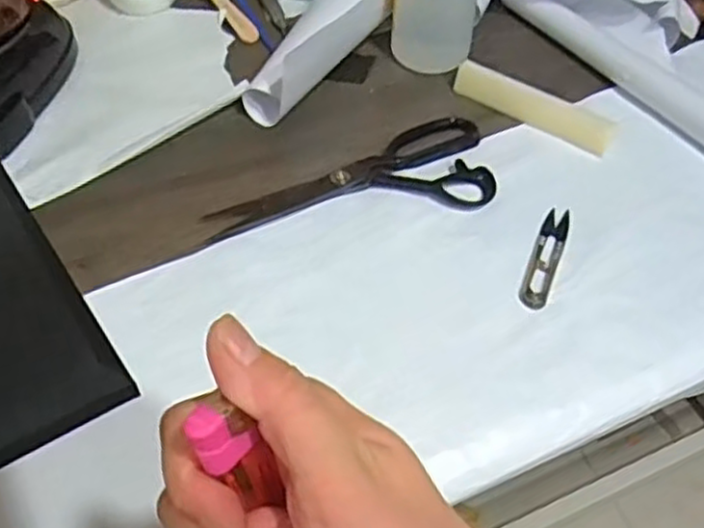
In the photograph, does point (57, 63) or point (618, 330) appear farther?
point (57, 63)

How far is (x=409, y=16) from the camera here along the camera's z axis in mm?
684

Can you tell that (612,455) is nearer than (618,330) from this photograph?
No

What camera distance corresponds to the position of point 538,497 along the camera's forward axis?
121.2cm

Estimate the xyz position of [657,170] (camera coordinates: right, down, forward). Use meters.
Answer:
(0.255, -0.078, 0.627)

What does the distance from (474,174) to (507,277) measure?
10.3 centimetres

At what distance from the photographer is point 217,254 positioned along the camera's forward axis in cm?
56.1

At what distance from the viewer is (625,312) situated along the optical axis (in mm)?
565

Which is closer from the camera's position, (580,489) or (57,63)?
(57,63)

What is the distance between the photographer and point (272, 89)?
64.1 cm

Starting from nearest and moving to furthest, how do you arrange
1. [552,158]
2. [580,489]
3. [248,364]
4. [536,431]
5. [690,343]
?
[248,364]
[536,431]
[690,343]
[552,158]
[580,489]

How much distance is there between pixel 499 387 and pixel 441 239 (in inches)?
4.99

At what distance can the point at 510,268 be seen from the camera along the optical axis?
22.51 inches

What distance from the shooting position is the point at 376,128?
2.172 ft

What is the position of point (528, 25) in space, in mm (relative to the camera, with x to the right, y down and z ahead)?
(176, -238, 750)

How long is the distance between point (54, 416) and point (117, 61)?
22.98 inches

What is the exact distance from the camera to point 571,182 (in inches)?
24.50

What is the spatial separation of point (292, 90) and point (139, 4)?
0.24 metres

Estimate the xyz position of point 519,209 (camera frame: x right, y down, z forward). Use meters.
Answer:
(0.136, -0.044, 0.611)

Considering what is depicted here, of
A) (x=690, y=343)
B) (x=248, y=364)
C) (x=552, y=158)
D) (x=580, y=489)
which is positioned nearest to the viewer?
(x=248, y=364)

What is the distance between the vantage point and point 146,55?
0.72 meters

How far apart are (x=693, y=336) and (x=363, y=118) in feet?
1.06

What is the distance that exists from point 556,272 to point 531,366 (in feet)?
0.28
